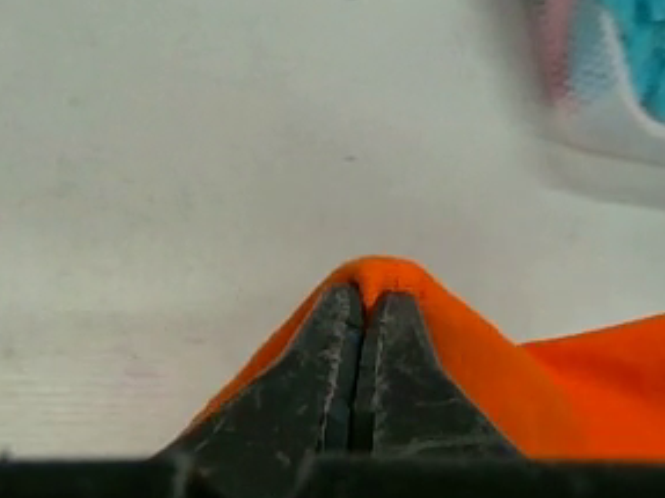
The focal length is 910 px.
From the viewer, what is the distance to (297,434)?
8.8 cm

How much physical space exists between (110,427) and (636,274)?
48.9cm

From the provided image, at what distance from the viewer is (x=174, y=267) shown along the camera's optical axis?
53.9cm

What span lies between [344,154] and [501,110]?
0.181 m

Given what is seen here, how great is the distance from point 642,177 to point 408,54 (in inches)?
11.09

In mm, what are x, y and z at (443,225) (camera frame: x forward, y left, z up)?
(672, -83, 18)

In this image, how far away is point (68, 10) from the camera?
55.2 cm

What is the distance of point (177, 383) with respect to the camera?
518 millimetres

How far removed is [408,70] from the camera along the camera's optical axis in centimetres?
70.2

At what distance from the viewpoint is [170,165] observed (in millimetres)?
557

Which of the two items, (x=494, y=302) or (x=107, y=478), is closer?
(x=107, y=478)

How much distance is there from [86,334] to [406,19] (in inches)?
14.63

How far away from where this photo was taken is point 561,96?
773mm

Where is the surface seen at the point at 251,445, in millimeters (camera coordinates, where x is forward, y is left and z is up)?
(85, 7, -18)

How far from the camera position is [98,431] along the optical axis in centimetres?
48.6

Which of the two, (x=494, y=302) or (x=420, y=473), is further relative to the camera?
(x=494, y=302)

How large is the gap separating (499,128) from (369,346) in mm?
649

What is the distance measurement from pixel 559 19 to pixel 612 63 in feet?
0.346

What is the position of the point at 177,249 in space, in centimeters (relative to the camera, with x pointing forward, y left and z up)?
(54.4, 9.0, 0.1)

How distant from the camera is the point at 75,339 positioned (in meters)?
0.493
